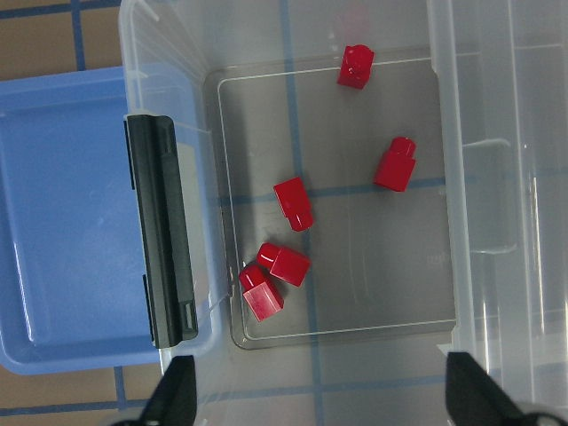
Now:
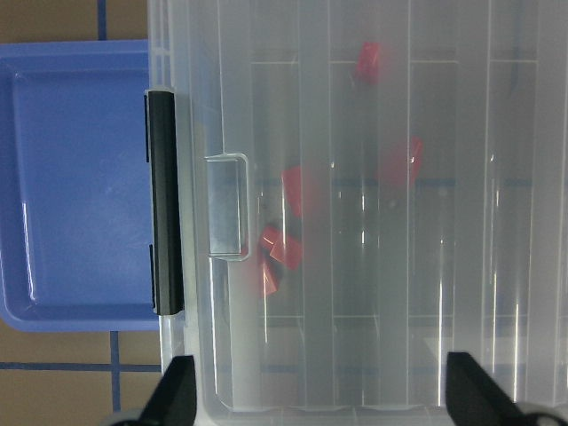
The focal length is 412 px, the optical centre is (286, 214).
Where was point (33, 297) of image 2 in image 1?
[31, 339]
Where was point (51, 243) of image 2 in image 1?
[46, 281]
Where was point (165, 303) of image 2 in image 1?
[163, 335]
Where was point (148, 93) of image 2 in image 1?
[127, 118]
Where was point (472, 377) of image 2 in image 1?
on the gripper
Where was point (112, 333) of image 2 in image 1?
[116, 368]
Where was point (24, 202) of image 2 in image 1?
[15, 244]
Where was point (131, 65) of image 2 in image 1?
[113, 92]
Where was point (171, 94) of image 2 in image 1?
[151, 117]
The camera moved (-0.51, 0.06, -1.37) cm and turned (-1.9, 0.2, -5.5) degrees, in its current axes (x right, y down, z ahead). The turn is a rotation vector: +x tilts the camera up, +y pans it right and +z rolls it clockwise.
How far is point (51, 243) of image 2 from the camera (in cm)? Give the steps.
Match in image 1: (46, 281)
Lens distortion: small
Without the rotation = (46, 281) rotated by (1.9, -0.2, 5.5) degrees = (40, 244)
Disparity in x = 40 - 51 = -11 px
Pixels from centre = 40 - 286 = -246 px
Depth = (focal length · move right - pixels from centre · move ahead) / disparity = (412 · (-0.51) - (-246) · (-1.37)) / (-11) = (-210.12 - 337.02) / (-11) = -547.14 / (-11) = 49.7 cm
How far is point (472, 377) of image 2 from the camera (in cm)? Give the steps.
Match in image 1: it moves with the camera, so can't triangulate
Depth ≈ 12.6 cm
